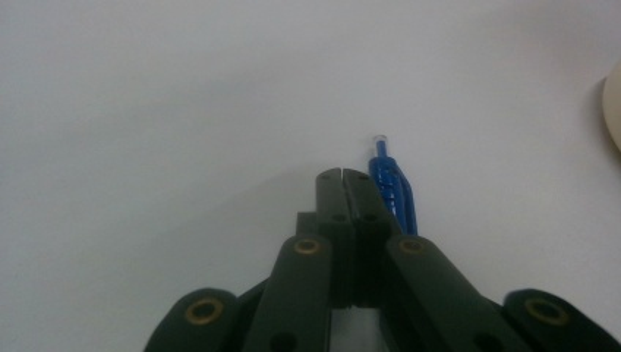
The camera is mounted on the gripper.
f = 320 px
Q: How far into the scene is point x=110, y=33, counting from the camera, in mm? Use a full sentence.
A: The distance between the lens and point x=110, y=33 is 145 millimeters.
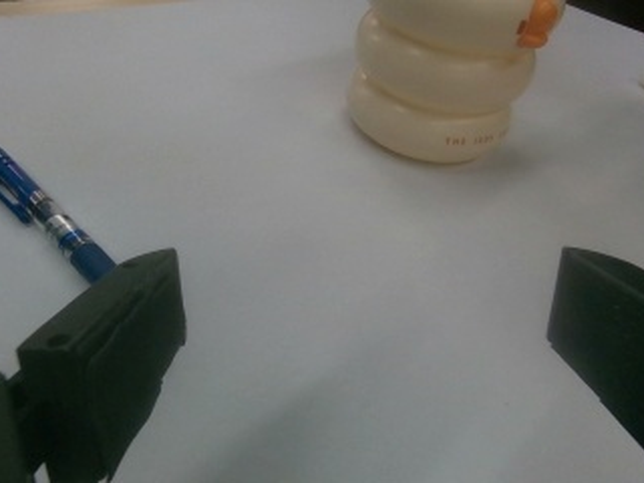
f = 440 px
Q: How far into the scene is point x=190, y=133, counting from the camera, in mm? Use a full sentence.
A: The distance between the lens and point x=190, y=133 is 249 millimeters.
